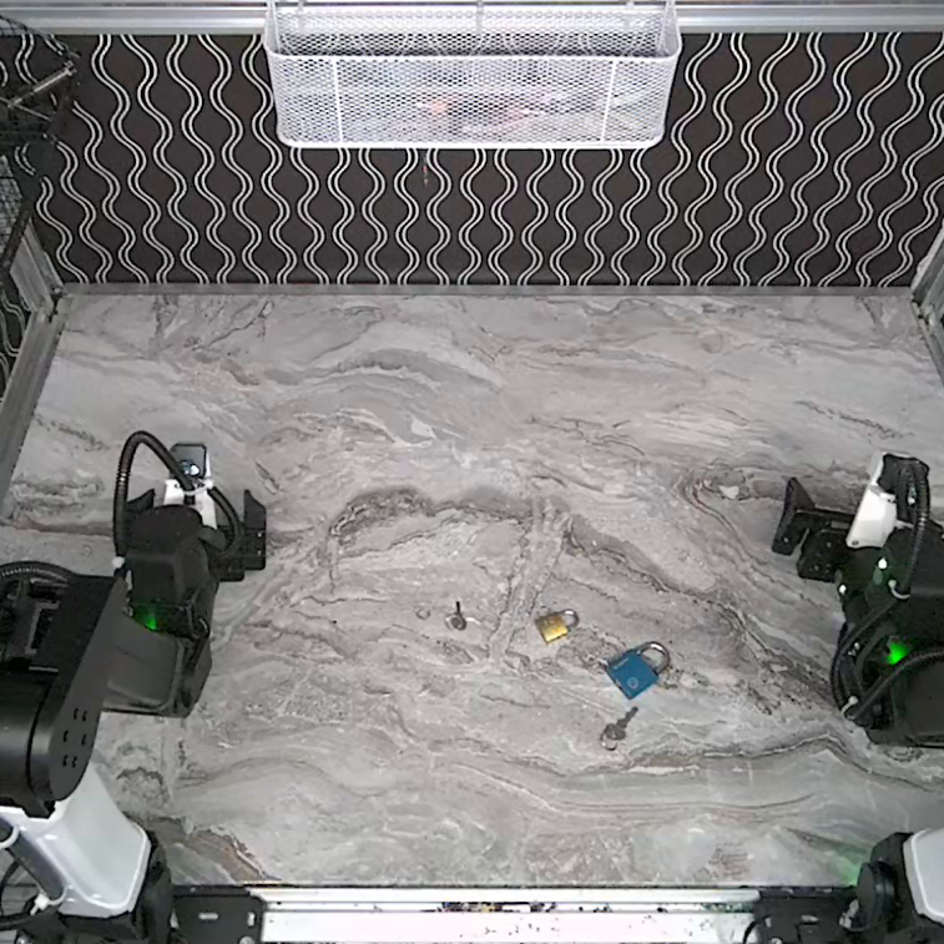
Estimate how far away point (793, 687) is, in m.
0.897
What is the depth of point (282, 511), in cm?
101.6
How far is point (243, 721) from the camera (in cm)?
87.7
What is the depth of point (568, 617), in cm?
93.5
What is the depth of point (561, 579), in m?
0.966
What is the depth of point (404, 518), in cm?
101.2
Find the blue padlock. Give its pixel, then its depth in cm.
(639, 671), 89.9 cm
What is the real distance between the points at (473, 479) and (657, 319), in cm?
34.9
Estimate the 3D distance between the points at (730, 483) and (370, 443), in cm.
40.7
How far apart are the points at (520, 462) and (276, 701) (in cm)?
36.9
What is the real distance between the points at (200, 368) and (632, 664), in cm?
61.4
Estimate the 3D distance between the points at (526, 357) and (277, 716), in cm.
51.6
